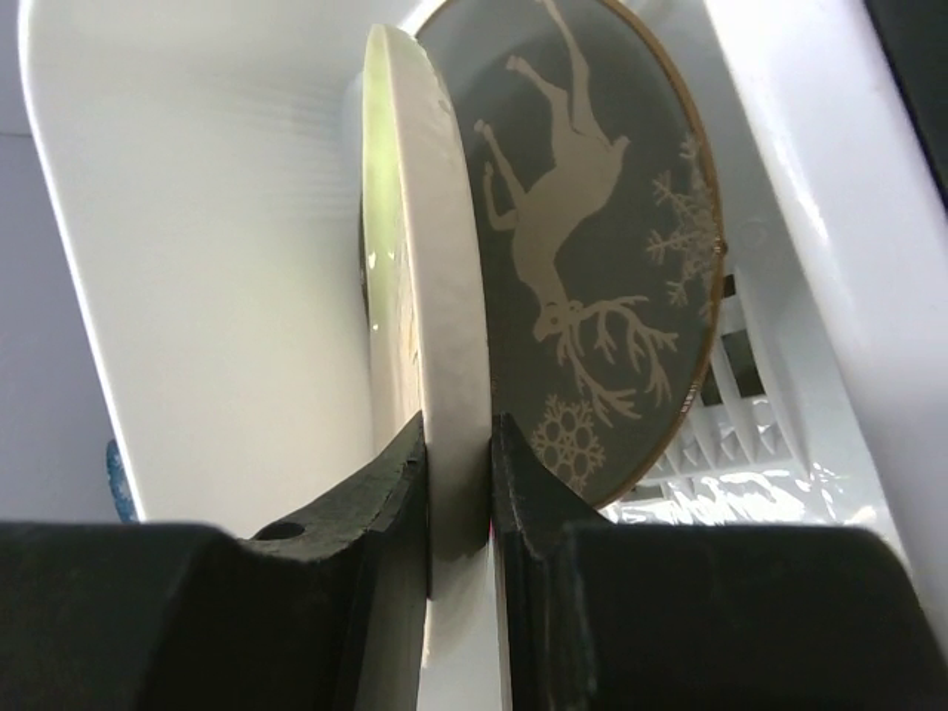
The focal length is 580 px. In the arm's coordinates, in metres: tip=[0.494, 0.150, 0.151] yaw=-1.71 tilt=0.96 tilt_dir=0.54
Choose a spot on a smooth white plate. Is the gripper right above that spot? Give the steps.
Smooth white plate: at (422, 262)
Going straight down, the gripper lands at: (617, 375)
Error right in the image ≈ 0.009 m, after correcting for the viewing angle (in raw pixels, the point is left of the landing spot)
Error up in the image ≈ 0.042 m
Image right, in the arm's axes = (cos(yaw), sin(yaw)) = (cos(-1.71), sin(-1.71)) = (-0.139, -0.990)
Image up, in the arm's axes = (-sin(yaw), cos(yaw)) = (0.990, -0.139)
Move = error right * image right + error up * image up = 0.009 * (-0.139, -0.990) + 0.042 * (0.990, -0.139) = (0.040, -0.015) m
Target = tip + move = (0.494, 0.150) + (0.040, -0.015) = (0.534, 0.135) m
Distance to move = sqrt(0.040^2 + (-0.015)^2) = 0.043 m
Lined up (within 0.02 m)? 0.043 >= 0.02, so no
